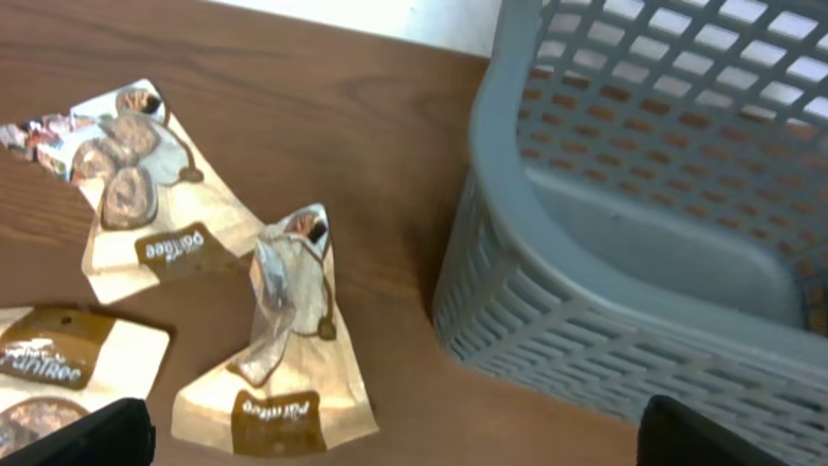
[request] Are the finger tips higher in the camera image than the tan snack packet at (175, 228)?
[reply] No.
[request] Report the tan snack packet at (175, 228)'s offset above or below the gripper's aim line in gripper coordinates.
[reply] Down: 0.09 metres.
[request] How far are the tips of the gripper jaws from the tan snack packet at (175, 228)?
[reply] About 0.39 metres.
